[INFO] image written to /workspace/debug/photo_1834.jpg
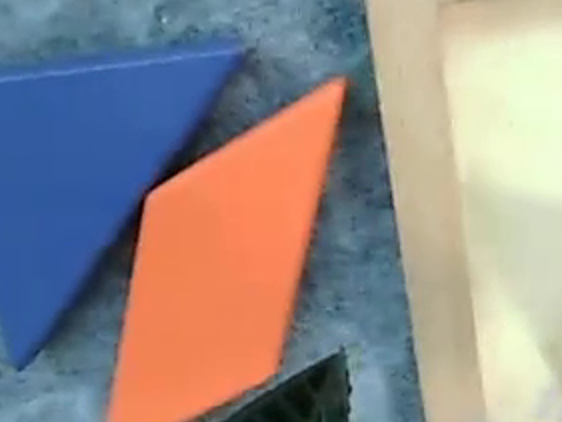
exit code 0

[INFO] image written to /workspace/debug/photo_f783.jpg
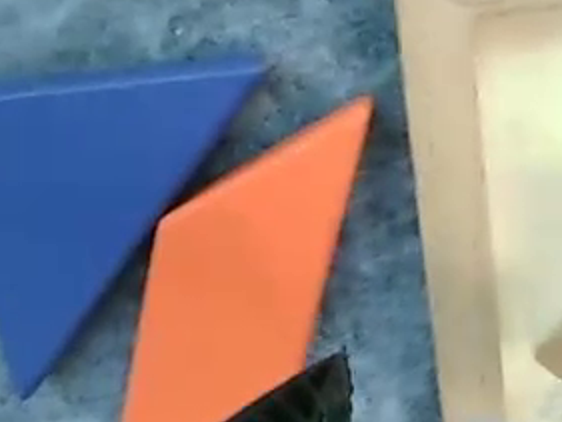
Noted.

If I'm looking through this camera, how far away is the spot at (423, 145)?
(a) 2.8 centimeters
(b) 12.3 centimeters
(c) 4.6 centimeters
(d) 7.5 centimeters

b

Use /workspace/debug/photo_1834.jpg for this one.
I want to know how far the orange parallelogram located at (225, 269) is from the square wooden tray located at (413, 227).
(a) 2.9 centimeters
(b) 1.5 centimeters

a

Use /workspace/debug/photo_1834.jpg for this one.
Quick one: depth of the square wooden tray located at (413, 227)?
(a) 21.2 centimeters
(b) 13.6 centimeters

b

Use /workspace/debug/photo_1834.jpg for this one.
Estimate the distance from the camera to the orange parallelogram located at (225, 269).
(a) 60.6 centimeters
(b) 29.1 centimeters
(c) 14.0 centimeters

c

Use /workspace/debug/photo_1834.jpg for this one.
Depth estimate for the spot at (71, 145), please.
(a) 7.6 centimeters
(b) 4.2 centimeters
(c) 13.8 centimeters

c

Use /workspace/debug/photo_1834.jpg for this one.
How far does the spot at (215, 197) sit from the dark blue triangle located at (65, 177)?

2.2 centimeters

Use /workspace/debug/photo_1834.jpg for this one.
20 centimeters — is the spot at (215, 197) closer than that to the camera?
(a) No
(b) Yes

b

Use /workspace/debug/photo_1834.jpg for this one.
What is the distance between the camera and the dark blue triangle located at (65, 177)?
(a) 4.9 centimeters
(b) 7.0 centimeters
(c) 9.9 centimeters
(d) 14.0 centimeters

d

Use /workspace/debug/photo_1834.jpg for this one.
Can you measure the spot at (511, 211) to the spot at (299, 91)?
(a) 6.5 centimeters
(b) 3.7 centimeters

b

